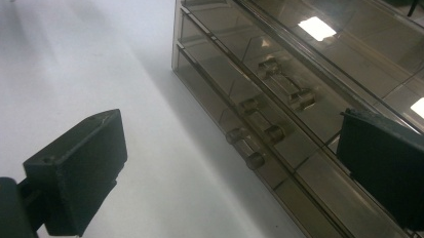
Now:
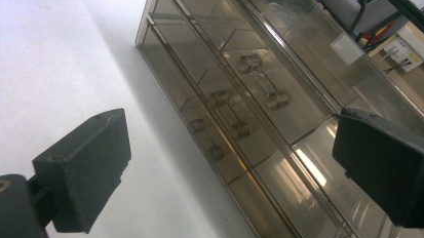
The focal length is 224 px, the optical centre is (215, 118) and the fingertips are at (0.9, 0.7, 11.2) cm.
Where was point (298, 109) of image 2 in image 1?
[329, 105]
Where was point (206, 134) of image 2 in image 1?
[245, 142]
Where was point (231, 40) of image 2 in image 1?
[250, 48]
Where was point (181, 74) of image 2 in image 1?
[213, 89]
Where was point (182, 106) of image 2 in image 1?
[219, 118]
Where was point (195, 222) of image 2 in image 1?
[244, 229]
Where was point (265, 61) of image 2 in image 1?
[285, 63]
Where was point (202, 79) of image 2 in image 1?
[232, 90]
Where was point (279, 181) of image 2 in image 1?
[323, 183]
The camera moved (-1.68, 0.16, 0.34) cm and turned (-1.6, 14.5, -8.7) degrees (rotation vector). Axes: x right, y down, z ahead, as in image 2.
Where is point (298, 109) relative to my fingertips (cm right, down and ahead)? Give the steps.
In image 1: (329, 105)
Lens distortion: small
Without the rotation = (329, 105) rotated by (1.6, -14.5, 8.7) degrees = (266, 112)
Disparity in x = 266 - 298 = -32 px
Pixels from centre = 266 - 215 = 51 px
Depth = (focal length * move right - pixels from centre * move ahead) / disparity = (224 * (-1.68) - 51 * 0.34) / (-32) = (-376.32 - 17.34) / (-32) = -393.66 / (-32) = 12.3 cm
Right of the camera = (x - centre x) * depth / focal length = (298 - 215) * 12.3 / 224 = 4.6 cm
Down from the camera = (y - centre y) * depth / focal length = (109 - 118) * 12.3 / 224 = -0.5 cm
From the fingertips = (right, down, depth) - fingertips = (4.6, -0.5, 12.3) - (0.9, 0.7, 11.2) = (3.7, -1.2, 1.1) cm
Between the fingers? maybe
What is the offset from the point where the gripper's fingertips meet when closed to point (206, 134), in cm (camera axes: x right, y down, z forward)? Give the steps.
In image 1: (245, 142)
Lens distortion: small
Without the rotation = (245, 142) rotated by (1.6, -14.5, 8.7) degrees = (185, 136)
Disparity in x = 185 - 206 = -21 px
Pixels from centre = 185 - 215 = -30 px
Depth = (focal length * move right - pixels from centre * move ahead) / disparity = (224 * (-1.68) - (-30) * 0.34) / (-21) = (-376.32 - (-10.2)) / (-21) = -366.12 / (-21) = 17.4 cm
Right of the camera = (x - centre x) * depth / focal length = (206 - 215) * 17.4 / 224 = -0.7 cm
Down from the camera = (y - centre y) * depth / focal length = (134 - 118) * 17.4 / 224 = 1.2 cm
From the fingertips = (right, down, depth) - fingertips = (-0.7, 1.2, 17.4) - (0.9, 0.7, 11.2) = (-1.6, 0.5, 6.2) cm
Between the fingers? no
